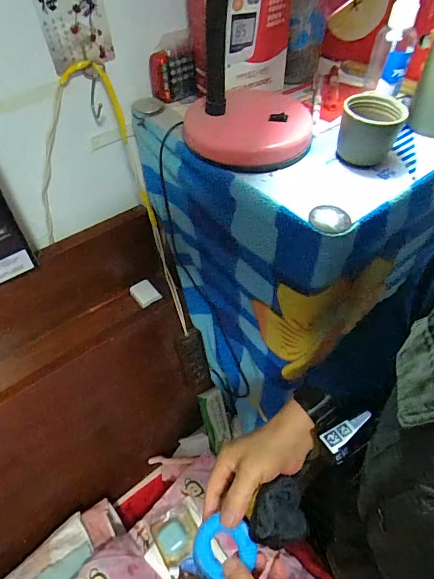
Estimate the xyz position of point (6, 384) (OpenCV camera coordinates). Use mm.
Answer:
(-327, 148, 599)

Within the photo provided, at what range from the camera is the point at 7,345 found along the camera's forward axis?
0.624 metres

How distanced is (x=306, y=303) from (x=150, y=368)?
38.7 cm

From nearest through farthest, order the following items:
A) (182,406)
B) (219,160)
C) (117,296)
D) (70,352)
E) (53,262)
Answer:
(219,160) < (53,262) < (70,352) < (117,296) < (182,406)

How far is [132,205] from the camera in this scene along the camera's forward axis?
0.630 m

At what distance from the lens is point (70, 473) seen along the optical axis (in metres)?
0.734

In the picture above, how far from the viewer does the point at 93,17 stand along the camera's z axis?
448 millimetres

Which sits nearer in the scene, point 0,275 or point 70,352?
point 0,275

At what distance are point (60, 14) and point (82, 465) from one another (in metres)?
0.721

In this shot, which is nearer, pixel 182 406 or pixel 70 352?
pixel 70 352

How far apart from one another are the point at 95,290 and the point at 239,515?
423mm

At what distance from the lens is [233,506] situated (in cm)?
41.3

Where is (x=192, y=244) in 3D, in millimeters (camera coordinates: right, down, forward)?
(-37, -68, 582)

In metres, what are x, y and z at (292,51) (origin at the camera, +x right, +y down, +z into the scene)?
(0.101, -0.318, 0.517)

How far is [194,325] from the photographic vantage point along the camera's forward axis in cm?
70.7

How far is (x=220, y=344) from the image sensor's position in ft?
2.293

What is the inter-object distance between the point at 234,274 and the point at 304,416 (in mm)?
195

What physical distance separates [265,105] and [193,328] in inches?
15.47

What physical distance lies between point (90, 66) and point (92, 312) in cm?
38.5

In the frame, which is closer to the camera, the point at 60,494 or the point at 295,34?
the point at 295,34

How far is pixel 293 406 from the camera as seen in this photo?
454 mm

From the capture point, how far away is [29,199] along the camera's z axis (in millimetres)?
528

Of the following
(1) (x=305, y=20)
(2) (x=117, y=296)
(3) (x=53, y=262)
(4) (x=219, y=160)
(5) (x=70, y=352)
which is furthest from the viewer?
(2) (x=117, y=296)
